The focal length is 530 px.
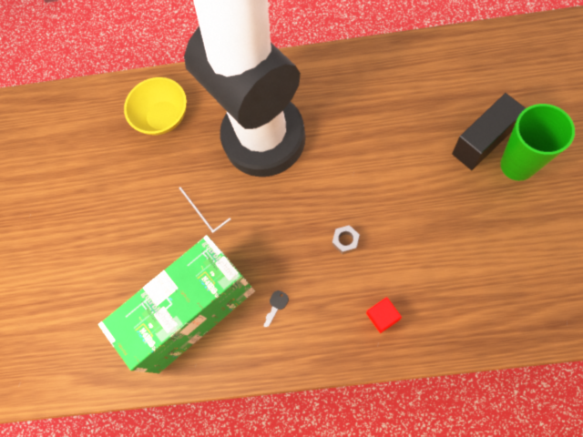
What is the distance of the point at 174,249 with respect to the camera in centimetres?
73.7

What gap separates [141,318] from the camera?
2.013 feet

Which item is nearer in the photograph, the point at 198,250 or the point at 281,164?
the point at 198,250

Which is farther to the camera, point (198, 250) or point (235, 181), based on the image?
point (235, 181)

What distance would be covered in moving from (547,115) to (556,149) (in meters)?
0.045

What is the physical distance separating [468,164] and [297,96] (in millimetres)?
266

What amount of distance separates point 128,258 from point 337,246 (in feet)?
0.948

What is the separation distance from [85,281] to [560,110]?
0.650 metres

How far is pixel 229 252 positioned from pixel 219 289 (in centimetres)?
11.8

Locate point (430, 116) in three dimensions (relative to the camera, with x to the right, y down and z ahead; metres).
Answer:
(0.199, -0.147, 0.762)

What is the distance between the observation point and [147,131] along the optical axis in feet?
2.495

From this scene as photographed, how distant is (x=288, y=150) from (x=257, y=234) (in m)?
0.122

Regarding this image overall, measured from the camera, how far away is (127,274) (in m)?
0.733

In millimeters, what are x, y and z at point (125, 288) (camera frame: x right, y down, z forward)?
(-226, 95, 727)

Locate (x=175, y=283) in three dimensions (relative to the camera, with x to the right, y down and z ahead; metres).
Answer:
(-0.135, 0.076, 0.622)

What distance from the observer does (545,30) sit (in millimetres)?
787

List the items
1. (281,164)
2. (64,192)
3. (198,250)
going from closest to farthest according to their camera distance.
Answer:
1. (198,250)
2. (281,164)
3. (64,192)

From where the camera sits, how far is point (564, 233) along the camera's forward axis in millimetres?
691

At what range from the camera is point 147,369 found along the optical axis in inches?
25.02

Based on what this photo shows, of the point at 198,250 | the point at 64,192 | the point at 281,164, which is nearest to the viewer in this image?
the point at 198,250

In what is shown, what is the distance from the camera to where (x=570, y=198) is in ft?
2.311

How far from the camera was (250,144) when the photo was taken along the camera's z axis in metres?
0.715
